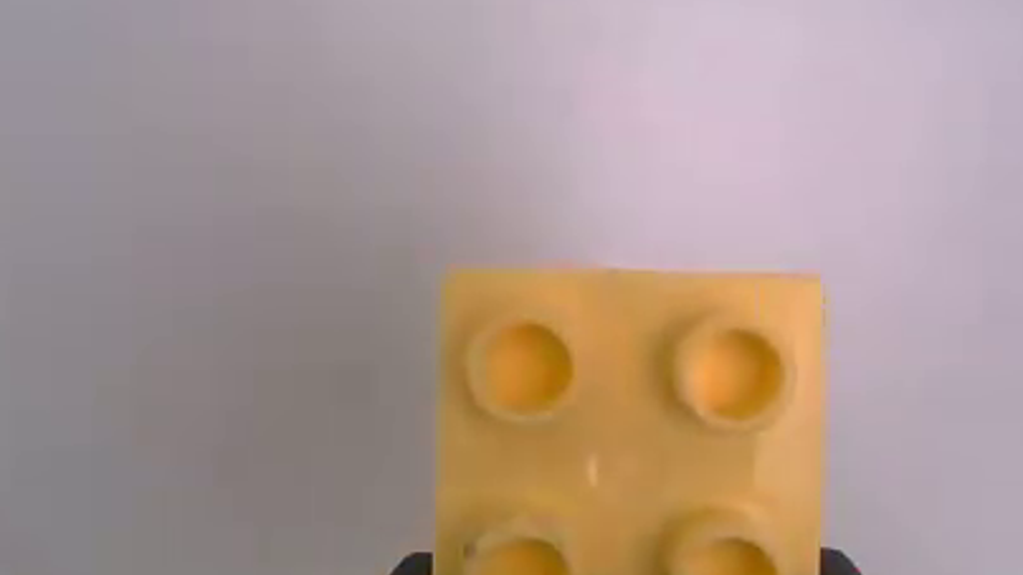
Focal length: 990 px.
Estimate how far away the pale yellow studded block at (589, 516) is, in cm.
8.3
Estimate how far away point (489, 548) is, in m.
0.08
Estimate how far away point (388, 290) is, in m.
0.17
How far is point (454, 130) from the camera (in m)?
0.17
